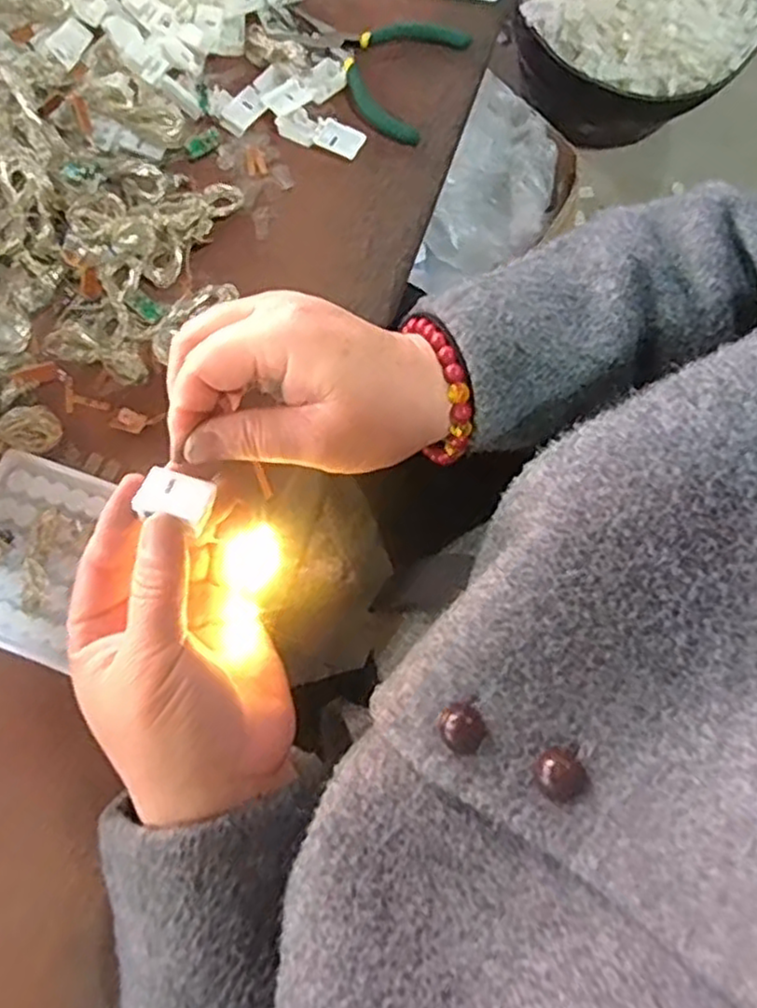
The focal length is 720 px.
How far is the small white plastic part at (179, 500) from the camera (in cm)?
27.5
